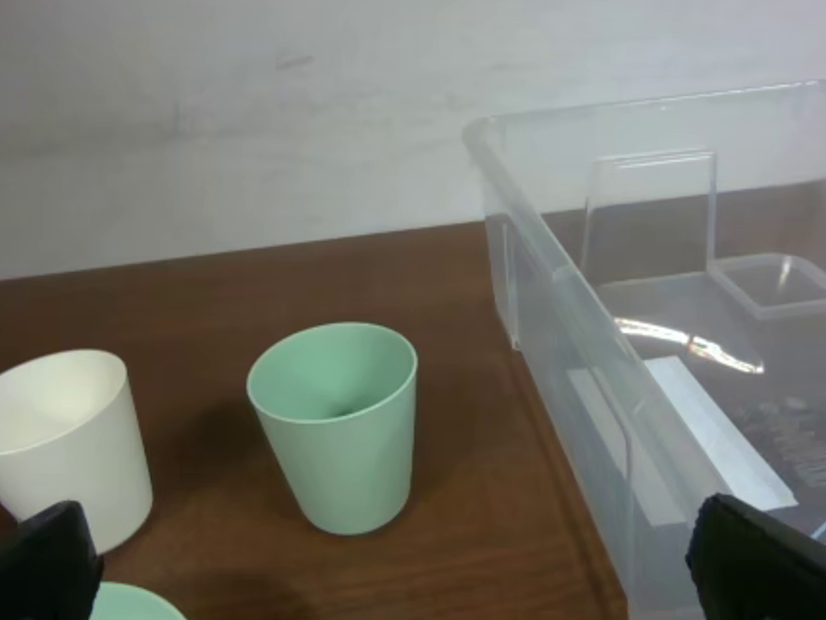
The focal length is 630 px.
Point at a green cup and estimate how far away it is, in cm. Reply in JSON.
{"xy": [332, 378], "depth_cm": 33.0}
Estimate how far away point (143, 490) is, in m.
0.323
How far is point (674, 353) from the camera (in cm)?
40.5
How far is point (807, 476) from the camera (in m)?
0.308
